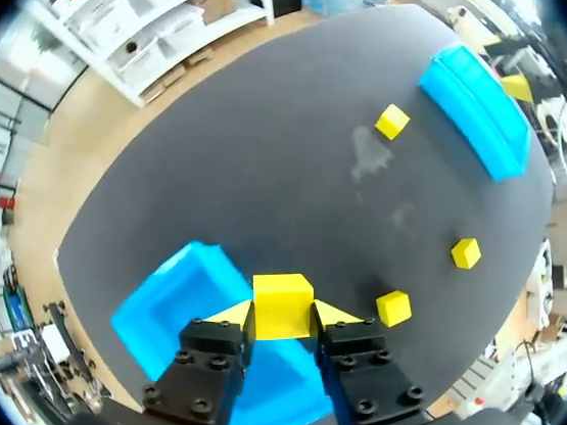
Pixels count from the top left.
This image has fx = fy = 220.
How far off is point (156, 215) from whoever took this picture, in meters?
It's about 0.252 m away.
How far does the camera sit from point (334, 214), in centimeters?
It's roughly 24.4 cm from the lens.
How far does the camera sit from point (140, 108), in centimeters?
About 109.2 cm.
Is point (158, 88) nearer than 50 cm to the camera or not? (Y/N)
N.
